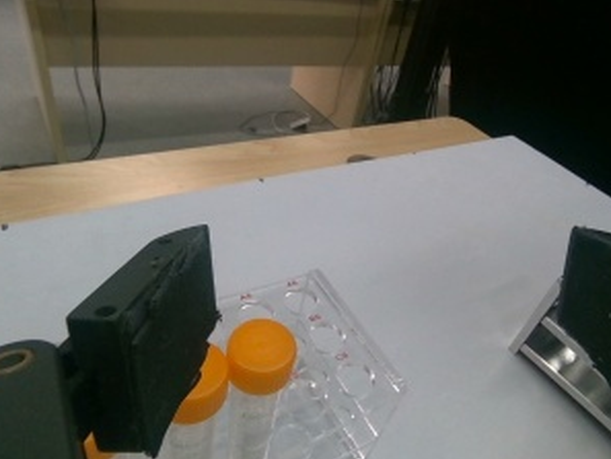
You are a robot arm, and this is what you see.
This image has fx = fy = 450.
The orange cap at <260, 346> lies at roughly 133 mm from the camera.
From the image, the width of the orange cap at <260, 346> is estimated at 19 mm.
